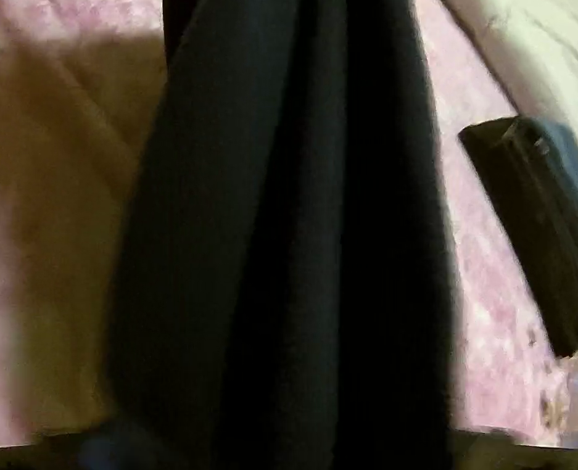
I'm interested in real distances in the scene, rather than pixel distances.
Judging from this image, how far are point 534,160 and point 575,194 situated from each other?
7.2 cm

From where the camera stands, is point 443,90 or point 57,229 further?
point 443,90

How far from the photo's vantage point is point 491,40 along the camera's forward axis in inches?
30.80

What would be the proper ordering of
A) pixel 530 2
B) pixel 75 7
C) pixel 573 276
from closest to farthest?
pixel 75 7
pixel 573 276
pixel 530 2

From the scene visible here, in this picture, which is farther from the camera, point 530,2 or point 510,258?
point 530,2

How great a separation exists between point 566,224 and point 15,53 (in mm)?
604

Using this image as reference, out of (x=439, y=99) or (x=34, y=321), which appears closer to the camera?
(x=34, y=321)

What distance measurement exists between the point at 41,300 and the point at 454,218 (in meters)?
0.418

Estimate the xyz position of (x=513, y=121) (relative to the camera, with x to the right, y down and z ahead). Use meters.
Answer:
(0.292, -0.155, 0.539)

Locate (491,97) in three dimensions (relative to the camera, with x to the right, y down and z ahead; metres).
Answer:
(0.366, -0.258, 0.753)

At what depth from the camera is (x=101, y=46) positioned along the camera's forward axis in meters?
0.238

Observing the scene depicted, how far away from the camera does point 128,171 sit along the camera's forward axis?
22.4 cm

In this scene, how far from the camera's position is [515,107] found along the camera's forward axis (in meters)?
0.839

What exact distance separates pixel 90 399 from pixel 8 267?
2.74 inches

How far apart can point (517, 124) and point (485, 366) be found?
0.314m

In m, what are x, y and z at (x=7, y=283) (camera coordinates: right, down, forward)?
(-0.121, 0.018, 0.171)

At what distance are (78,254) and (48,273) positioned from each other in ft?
0.056

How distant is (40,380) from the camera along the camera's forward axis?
6.59 inches

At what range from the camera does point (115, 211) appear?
0.215m

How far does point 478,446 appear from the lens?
8.1cm

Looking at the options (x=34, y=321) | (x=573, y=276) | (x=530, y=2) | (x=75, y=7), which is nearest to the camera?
(x=34, y=321)

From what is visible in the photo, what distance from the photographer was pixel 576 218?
0.519m

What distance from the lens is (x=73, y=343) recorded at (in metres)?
0.183
